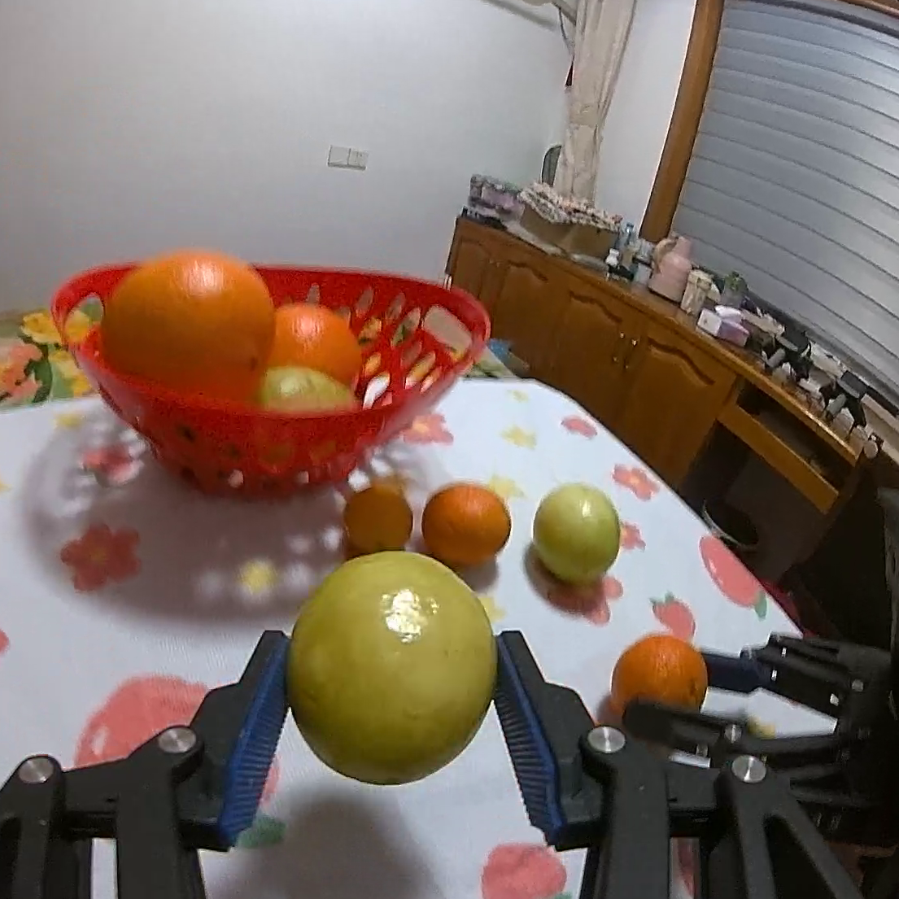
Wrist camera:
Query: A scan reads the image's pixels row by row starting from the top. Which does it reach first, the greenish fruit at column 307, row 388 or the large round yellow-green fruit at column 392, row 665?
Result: the greenish fruit
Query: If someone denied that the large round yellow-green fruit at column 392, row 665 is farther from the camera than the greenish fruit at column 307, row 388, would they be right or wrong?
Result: right
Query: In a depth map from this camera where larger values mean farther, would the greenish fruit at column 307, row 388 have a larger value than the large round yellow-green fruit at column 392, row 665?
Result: yes
